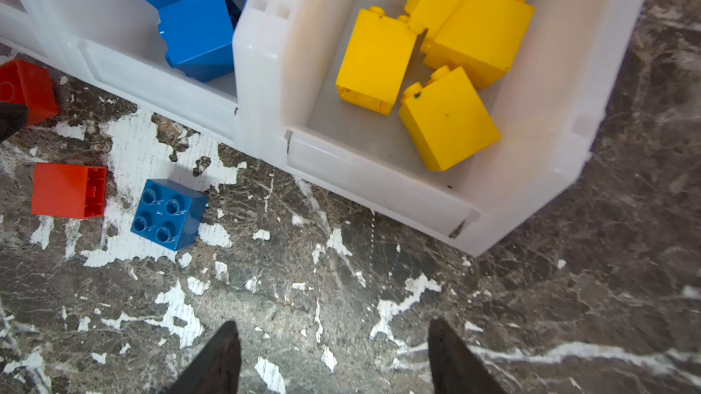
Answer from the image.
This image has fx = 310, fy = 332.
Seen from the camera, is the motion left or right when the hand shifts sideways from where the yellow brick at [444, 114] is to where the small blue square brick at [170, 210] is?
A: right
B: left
B: left
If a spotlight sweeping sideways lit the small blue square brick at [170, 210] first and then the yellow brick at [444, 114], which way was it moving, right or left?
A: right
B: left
A: right
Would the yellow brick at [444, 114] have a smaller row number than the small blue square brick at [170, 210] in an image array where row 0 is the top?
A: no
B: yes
B: yes
